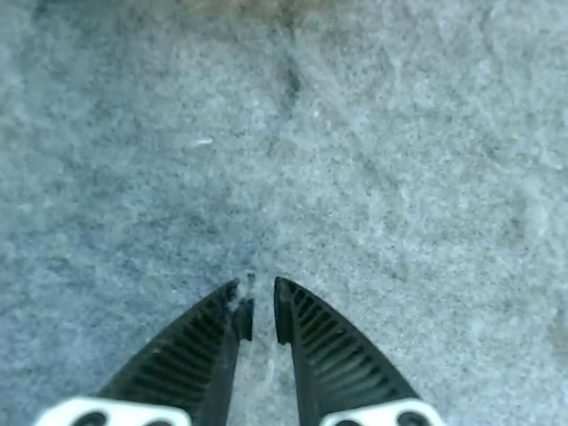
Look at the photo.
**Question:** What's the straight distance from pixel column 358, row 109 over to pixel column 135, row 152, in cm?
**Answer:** From pixel column 358, row 109 to pixel column 135, row 152 it is 7.7 cm.

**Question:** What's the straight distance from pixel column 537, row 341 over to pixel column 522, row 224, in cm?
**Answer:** From pixel column 537, row 341 to pixel column 522, row 224 it is 4.1 cm.

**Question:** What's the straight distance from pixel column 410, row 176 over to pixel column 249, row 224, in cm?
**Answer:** From pixel column 410, row 176 to pixel column 249, row 224 it is 5.9 cm.

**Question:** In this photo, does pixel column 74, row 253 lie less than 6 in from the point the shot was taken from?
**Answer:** yes

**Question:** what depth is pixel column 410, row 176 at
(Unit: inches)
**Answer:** Seen from the camera, pixel column 410, row 176 lies at a depth of 5.5 in.

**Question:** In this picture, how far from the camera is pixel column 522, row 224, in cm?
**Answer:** The distance from the camera to pixel column 522, row 224 is 14.4 cm.

